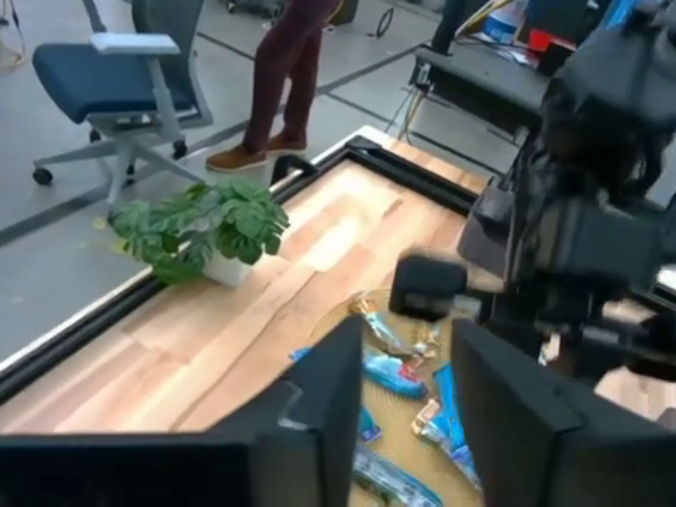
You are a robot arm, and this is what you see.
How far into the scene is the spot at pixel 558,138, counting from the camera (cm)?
Looks like 23.1cm.

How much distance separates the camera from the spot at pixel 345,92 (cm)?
It's about 272.2cm away.

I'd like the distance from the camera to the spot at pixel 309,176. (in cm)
I'd estimate 76.9cm.

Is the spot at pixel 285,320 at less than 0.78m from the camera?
yes

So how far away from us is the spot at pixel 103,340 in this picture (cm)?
I'd say 50.2cm.

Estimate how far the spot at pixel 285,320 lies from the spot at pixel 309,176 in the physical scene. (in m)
Somewhere around 0.297m.

